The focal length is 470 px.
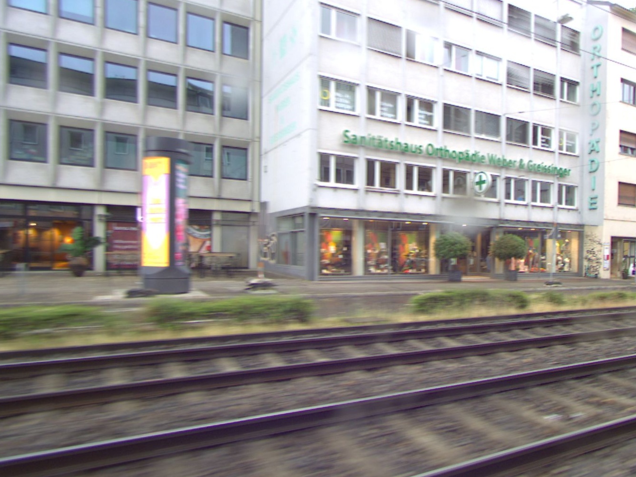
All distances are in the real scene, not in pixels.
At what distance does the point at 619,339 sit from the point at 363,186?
15.7 metres

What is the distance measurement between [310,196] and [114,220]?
10.8m

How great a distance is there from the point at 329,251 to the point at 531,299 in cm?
1214

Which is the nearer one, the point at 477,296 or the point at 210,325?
the point at 210,325

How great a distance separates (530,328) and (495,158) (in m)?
18.8

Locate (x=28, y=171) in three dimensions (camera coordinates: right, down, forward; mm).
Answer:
(-13155, -2907, 23349)

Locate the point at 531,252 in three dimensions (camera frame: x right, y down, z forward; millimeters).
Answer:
(13439, 806, 28007)

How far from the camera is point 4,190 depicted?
75.5ft

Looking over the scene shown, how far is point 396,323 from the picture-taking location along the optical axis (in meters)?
9.00

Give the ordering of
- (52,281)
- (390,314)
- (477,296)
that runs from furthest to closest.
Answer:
(52,281) > (477,296) > (390,314)

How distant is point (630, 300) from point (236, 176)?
20650 mm

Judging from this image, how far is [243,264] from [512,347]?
21837 mm

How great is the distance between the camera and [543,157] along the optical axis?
27625 mm

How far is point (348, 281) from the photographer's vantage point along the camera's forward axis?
1945 centimetres

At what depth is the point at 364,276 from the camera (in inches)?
869

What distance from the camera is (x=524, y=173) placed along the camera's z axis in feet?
87.9

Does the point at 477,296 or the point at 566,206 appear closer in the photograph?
the point at 477,296

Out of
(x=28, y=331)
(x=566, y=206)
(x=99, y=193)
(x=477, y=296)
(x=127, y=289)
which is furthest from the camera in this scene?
(x=566, y=206)

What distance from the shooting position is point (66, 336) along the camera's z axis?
7.18 metres

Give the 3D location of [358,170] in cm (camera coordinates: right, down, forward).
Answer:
(198, -311, 2219)

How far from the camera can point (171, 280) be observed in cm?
1515

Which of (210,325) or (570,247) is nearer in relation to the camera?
(210,325)

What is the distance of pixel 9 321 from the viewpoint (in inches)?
281
